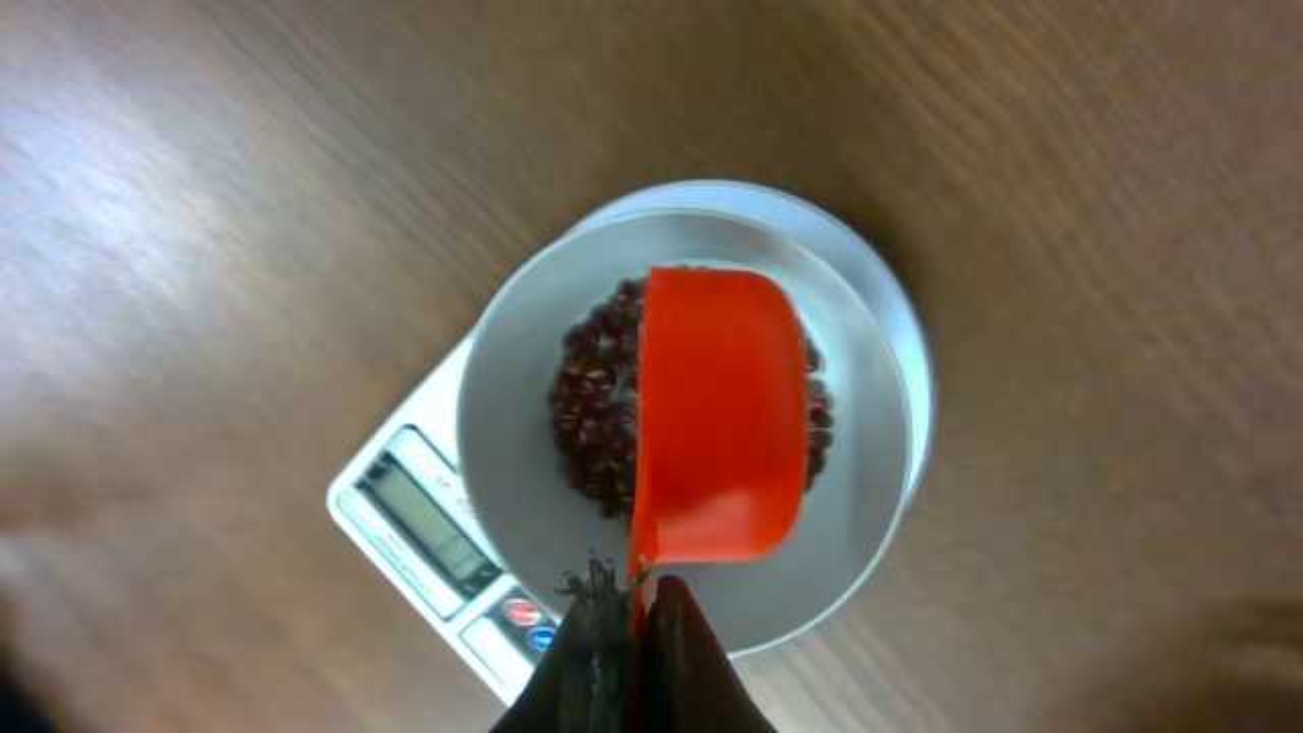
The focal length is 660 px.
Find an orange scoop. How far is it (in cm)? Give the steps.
Pixel: (721, 353)
Edge pixels: (716, 560), (729, 271)
Size in the image = √((729 − 716)² + (560 − 271)²) = 289 px
True size ≈ 5.4 cm
Distance = focal length × true size ÷ size in the image = 660 × 5.4 ÷ 289 = 12.3 cm
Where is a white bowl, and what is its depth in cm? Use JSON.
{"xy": [766, 597], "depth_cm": 18.6}
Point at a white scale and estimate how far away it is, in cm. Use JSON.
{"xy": [400, 505], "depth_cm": 26.2}
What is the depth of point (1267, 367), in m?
0.225
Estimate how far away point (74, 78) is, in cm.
28.3
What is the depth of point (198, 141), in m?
0.277
